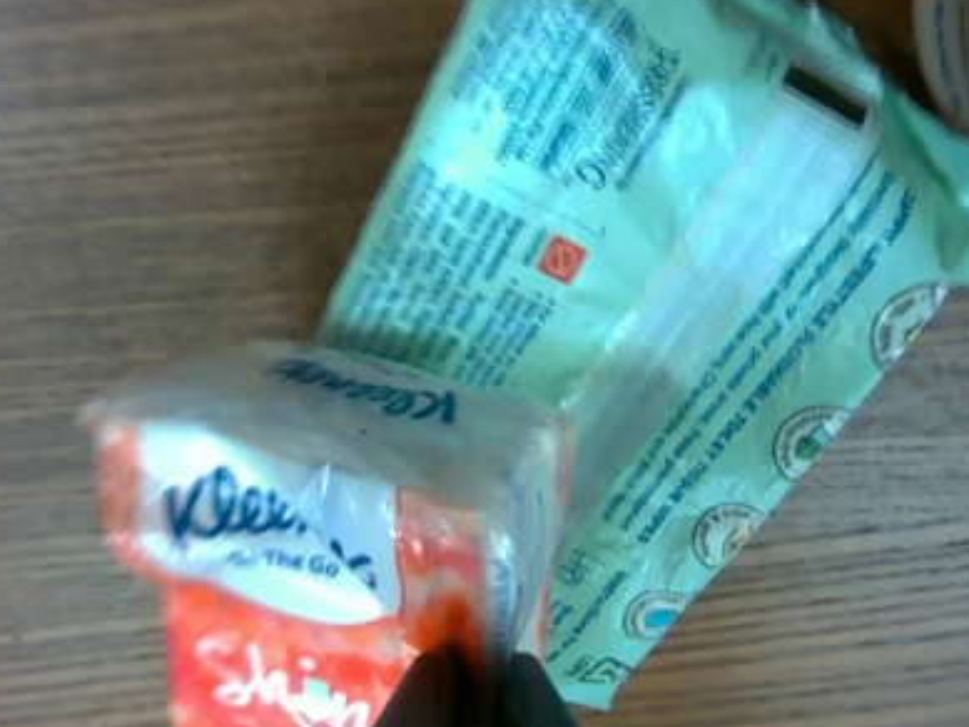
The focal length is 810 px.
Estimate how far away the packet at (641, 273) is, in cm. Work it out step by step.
Actual size ≈ 7.0 cm
Edges: (434, 74), (824, 449)
Size in the image = √((824 - 434)² + (449 - 74)²) = 541 px
Depth = focal length × actual size / size in the image = 810 × 7.0 / 541 = 10.5 cm
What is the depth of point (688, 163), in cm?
9.6
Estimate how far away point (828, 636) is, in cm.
17.4
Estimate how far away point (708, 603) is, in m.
0.17
